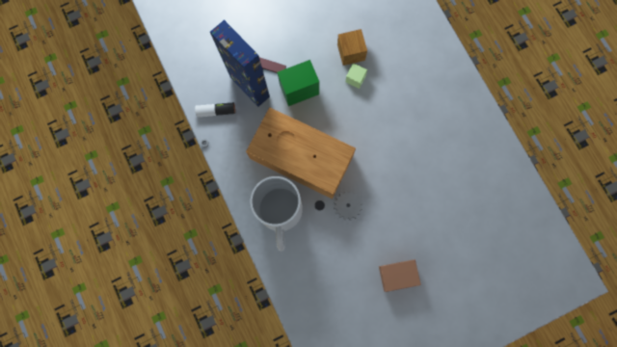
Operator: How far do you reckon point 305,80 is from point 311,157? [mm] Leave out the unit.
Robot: 135
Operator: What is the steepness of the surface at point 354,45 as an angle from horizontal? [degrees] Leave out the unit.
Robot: 0
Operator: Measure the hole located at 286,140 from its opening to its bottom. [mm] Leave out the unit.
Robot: 4
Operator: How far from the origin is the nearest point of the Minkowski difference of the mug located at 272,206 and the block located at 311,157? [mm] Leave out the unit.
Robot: 18
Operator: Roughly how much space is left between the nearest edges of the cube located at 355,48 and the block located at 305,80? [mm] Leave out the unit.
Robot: 61
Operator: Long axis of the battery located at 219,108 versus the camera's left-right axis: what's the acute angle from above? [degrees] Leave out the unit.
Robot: 5
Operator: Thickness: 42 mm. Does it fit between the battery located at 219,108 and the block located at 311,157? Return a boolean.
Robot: True
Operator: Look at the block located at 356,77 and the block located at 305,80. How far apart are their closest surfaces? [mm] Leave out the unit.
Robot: 53
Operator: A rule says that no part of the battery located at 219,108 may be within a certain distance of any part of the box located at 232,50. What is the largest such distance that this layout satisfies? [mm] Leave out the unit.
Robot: 28
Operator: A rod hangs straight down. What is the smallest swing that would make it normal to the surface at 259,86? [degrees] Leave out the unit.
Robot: 90
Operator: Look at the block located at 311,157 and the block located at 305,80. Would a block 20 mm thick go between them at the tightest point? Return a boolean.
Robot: True
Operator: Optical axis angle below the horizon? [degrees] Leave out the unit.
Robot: 79
